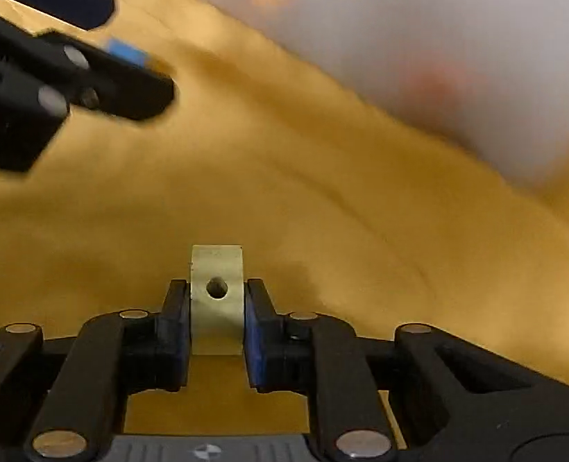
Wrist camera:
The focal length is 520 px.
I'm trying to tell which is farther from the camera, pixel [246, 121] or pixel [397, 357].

pixel [246, 121]

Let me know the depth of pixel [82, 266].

16.8 cm

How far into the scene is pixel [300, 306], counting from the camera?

16.6 cm

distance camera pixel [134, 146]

19.5 cm

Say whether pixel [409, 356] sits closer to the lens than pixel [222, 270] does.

yes

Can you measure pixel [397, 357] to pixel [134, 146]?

14.2 cm

